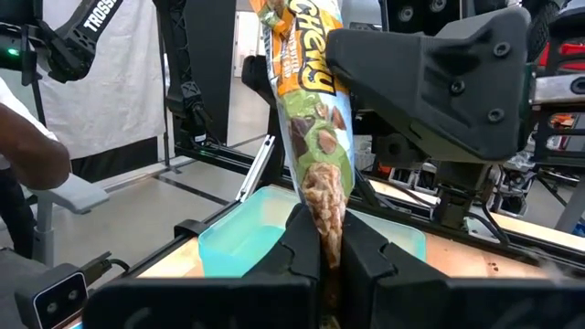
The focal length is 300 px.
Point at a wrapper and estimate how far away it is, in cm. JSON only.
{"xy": [299, 21], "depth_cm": 10.7}
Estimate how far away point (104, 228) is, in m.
1.75
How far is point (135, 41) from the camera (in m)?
2.09
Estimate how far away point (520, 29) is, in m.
0.11
